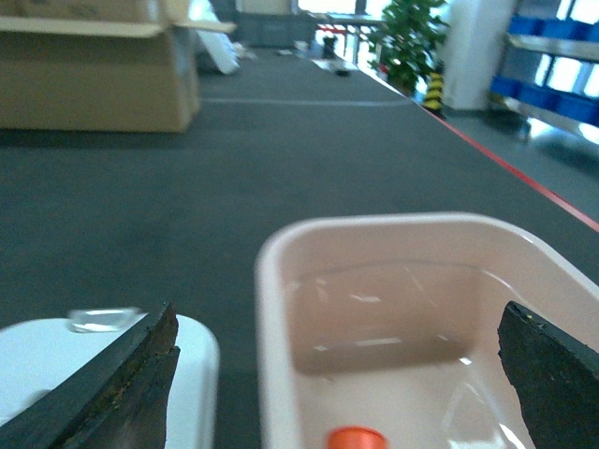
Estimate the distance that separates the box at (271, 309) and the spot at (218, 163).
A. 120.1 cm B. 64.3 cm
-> B
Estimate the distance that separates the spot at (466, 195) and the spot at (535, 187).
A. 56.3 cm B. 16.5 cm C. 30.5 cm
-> B
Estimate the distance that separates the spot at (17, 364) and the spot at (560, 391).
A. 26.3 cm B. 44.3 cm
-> B
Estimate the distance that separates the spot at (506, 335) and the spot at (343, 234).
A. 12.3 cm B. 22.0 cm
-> B
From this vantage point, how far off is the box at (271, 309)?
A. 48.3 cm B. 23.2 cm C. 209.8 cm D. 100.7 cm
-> B
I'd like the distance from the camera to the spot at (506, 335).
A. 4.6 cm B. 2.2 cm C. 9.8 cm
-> C
